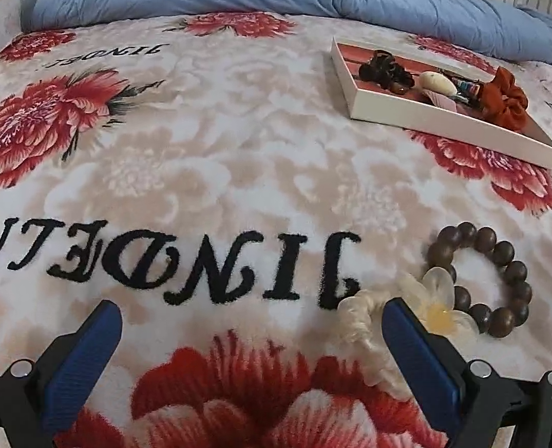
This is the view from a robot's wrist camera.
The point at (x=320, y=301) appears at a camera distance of 0.173 m.
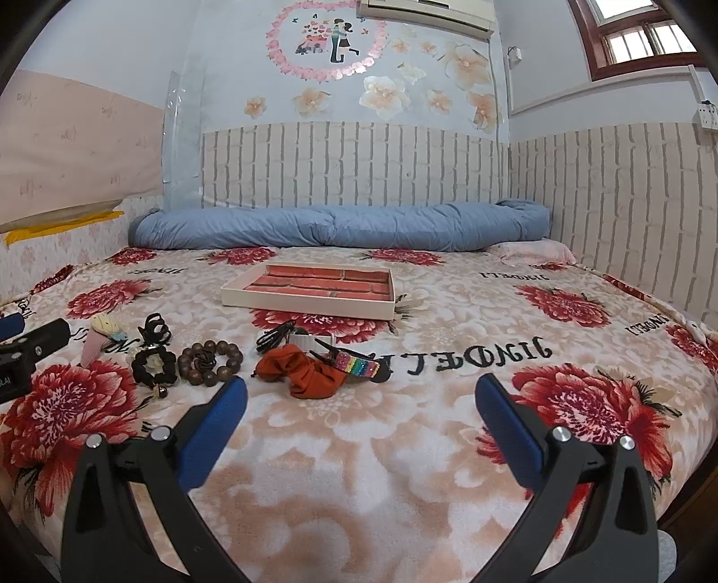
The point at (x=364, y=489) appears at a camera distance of 0.164 m.
